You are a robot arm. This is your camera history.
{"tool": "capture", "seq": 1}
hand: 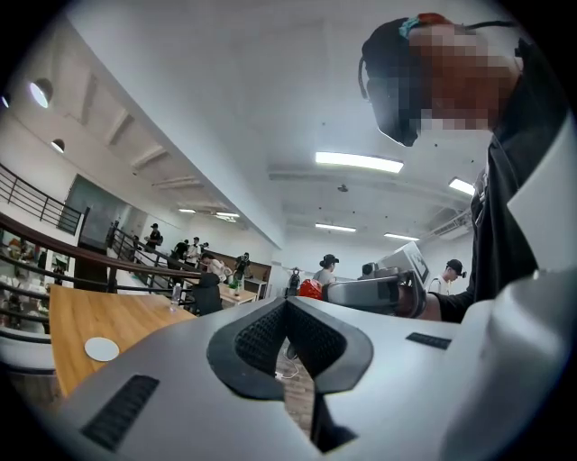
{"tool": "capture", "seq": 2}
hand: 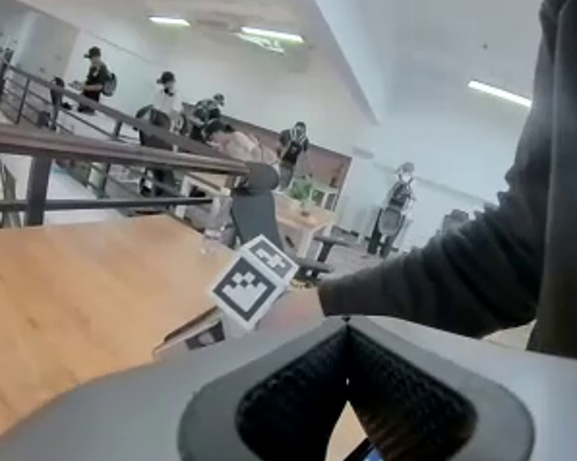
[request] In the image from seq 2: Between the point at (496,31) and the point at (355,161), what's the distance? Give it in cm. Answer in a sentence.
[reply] Taking depth into account, the point at (496,31) and the point at (355,161) are 241 cm apart.
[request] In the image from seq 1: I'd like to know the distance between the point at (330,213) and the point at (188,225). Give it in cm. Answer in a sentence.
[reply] The direct distance between the point at (330,213) and the point at (188,225) works out to 531 cm.
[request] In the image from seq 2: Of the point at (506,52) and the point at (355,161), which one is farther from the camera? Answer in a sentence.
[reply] Measured from the camera, the farther of the point at (355,161) and the point at (506,52) is the point at (355,161).
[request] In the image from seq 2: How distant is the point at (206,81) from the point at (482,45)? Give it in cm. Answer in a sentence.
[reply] The actual distance between the point at (482,45) and the point at (206,81) is close to 404 cm.
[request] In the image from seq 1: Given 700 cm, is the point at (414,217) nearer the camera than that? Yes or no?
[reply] yes
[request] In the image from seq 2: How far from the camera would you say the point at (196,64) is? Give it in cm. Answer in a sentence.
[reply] Seen from the camera, the point at (196,64) lies at a depth of 438 cm.
